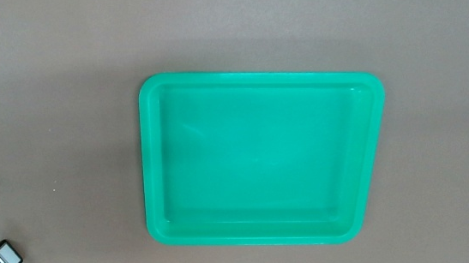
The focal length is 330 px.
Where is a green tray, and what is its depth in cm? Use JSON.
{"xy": [258, 158], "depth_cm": 49.8}
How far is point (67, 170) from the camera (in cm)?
50.7
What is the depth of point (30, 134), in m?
0.489
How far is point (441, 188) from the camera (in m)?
0.511
